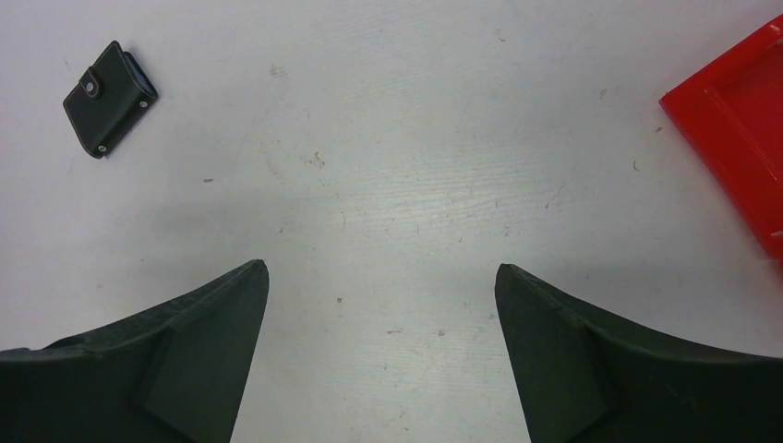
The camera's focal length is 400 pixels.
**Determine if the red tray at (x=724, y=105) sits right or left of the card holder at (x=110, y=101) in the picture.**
right

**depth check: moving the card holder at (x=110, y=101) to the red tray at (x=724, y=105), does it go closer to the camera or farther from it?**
closer

